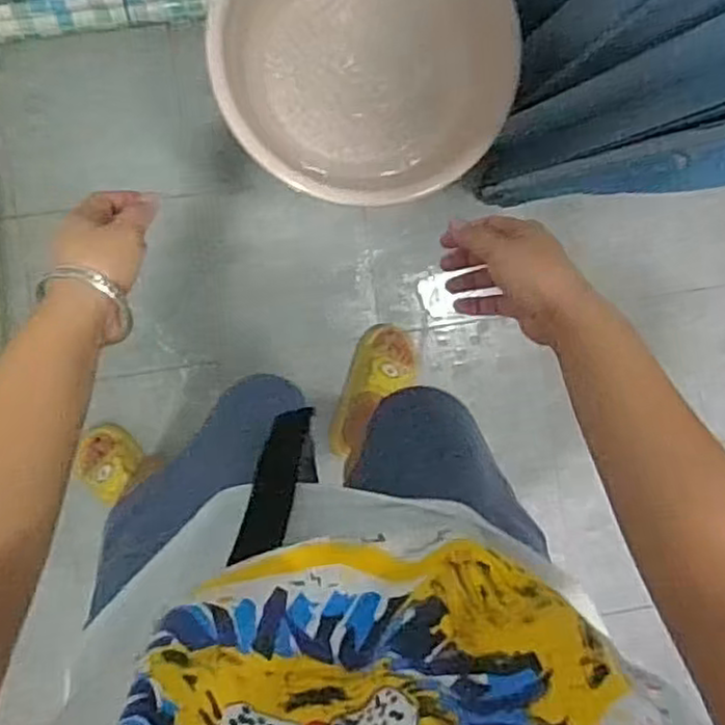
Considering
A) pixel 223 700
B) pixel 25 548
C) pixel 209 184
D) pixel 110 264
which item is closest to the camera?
pixel 223 700

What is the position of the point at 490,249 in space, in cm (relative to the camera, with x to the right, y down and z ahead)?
(8.9, -7.9, 50.0)

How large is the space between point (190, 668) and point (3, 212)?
1.19m

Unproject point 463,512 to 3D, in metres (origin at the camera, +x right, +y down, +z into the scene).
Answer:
(0.072, 0.106, 0.531)

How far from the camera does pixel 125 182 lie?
1.34 m

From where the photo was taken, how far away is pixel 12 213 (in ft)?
4.17

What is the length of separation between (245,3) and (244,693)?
0.92m

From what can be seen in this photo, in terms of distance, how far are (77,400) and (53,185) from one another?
103.8 centimetres

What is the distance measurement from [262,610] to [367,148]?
2.706 ft

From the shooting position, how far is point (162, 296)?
1307 millimetres

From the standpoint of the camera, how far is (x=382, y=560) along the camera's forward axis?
1.229 feet

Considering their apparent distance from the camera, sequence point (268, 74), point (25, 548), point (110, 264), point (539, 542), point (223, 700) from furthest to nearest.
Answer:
point (268, 74) → point (539, 542) → point (110, 264) → point (25, 548) → point (223, 700)

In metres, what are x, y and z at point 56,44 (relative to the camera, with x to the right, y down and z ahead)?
(-0.515, -0.536, 1.164)

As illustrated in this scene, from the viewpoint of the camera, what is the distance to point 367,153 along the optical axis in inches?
40.87

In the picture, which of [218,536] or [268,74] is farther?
[268,74]

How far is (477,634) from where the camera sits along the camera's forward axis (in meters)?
0.33

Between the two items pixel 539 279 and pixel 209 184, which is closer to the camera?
pixel 539 279

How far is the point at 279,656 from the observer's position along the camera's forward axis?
31.1cm

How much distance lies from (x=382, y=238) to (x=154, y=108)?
0.48 metres

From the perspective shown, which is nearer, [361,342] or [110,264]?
[110,264]

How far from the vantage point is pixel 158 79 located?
122.7 centimetres

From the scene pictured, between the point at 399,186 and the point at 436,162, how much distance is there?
0.198ft

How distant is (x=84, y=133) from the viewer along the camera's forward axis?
1.28 m
